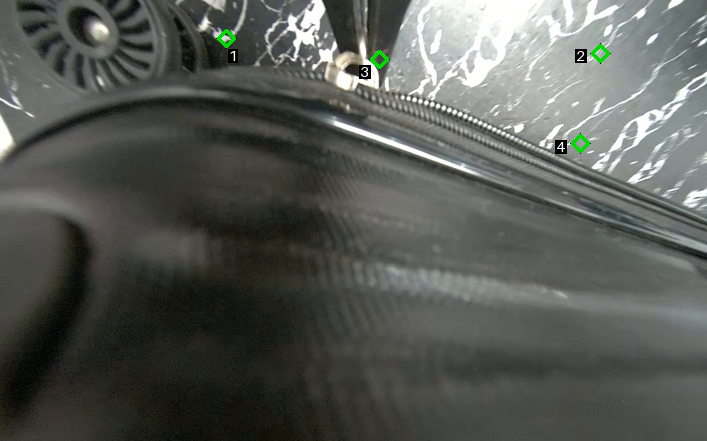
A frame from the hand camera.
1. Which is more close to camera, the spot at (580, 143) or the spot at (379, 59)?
the spot at (379, 59)
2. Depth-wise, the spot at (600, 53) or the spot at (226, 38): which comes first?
the spot at (226, 38)
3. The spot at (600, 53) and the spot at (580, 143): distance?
2.4 inches
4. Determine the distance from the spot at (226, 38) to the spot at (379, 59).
4.4 inches
